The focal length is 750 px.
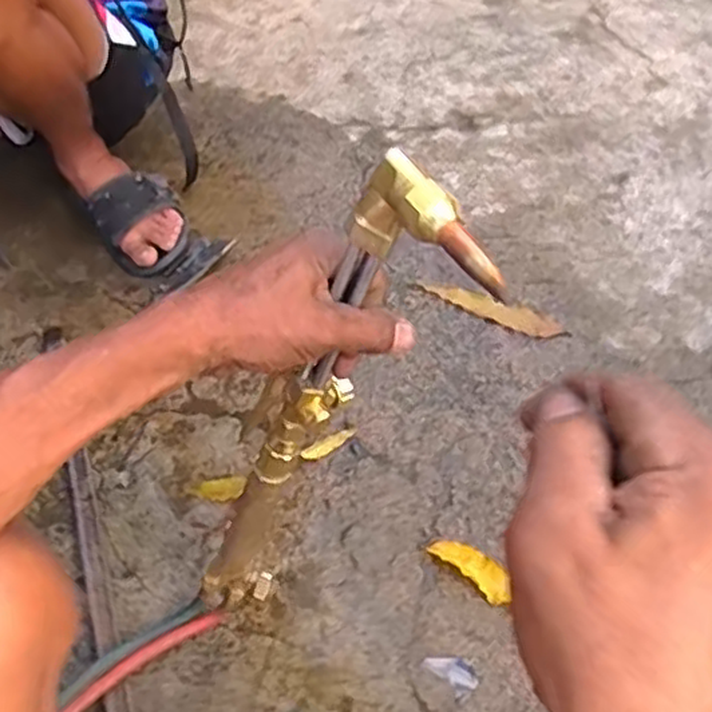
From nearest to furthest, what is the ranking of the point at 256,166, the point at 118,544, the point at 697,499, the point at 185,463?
1. the point at 697,499
2. the point at 118,544
3. the point at 185,463
4. the point at 256,166

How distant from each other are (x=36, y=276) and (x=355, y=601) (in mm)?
657

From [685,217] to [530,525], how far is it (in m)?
0.914

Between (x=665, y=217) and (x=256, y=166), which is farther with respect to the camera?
(x=256, y=166)

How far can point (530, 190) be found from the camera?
106.9 centimetres

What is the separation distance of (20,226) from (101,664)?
25.72 inches

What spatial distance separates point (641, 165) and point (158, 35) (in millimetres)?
698

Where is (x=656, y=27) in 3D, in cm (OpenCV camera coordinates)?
(51.9, -56.8, 130.4)

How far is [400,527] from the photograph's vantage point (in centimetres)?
76.3

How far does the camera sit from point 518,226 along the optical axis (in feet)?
3.347

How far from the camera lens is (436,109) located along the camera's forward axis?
3.970ft

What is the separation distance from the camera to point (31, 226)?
105.7cm

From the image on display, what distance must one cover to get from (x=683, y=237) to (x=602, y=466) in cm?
85.9

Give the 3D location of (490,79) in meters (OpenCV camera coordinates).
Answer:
(0.223, -0.458, 1.251)

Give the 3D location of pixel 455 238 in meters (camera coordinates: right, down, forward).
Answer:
(0.045, -0.052, 0.337)

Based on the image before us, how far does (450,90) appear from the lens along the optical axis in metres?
1.239

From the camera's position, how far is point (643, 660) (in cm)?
19.4

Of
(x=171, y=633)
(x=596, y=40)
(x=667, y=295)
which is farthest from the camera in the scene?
(x=596, y=40)

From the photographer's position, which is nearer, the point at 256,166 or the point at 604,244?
the point at 604,244

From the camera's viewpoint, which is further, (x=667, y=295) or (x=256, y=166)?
(x=256, y=166)

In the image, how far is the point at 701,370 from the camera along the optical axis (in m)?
0.848

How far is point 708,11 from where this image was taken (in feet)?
4.349

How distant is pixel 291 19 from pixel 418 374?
2.891 feet
